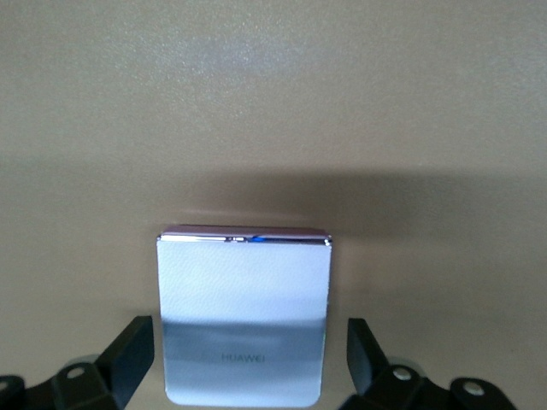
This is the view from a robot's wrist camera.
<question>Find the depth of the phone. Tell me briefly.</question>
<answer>13.9 cm from the camera.</answer>
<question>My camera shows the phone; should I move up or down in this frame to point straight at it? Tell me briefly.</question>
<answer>The answer is up.</answer>
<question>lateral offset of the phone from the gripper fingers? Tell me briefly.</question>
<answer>Close to 0.3 cm to the left.</answer>
